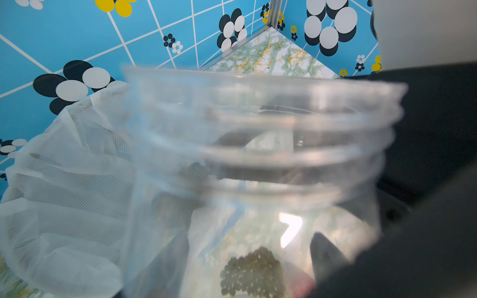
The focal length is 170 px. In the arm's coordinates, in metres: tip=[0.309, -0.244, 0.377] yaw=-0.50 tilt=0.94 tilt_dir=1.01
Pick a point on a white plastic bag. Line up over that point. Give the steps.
White plastic bag: at (65, 201)
Where the gripper would land: (234, 231)
Gap right in the image: about -0.220 m
Gap up in the image: about 0.033 m
Image right, in the arm's axes = (cos(yaw), sin(yaw)) = (cos(-0.50), sin(-0.50)) = (0.878, -0.479)
Image up, in the arm's axes = (-sin(yaw), cos(yaw)) = (0.479, 0.878)
Move = gap right * image right + gap up * image up = -0.220 * (0.878, -0.479) + 0.033 * (0.479, 0.878) = (-0.177, 0.134) m
Goal = tip + move = (0.309, -0.244) + (-0.177, 0.134) = (0.132, -0.110) m
Length of the move = sqrt((-0.177)^2 + 0.134^2) = 0.222 m
Lined up before moving (within 0.02 m)? 0.222 >= 0.02, so no
